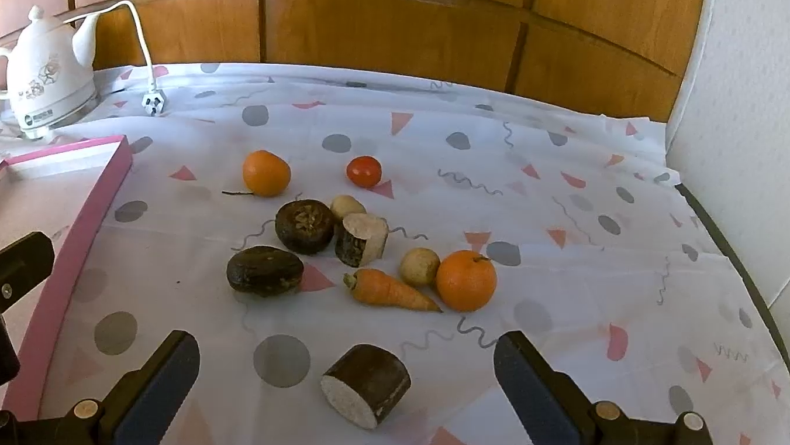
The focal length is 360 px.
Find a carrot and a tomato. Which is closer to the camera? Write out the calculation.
Carrot: at (389, 290), depth: about 21.5 cm
Tomato: at (364, 171), depth: about 31.0 cm
Compare the depths: 21.5 < 31.0
Answer: carrot
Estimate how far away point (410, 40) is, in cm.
47.6
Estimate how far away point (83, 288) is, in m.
0.197
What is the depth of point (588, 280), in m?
0.246
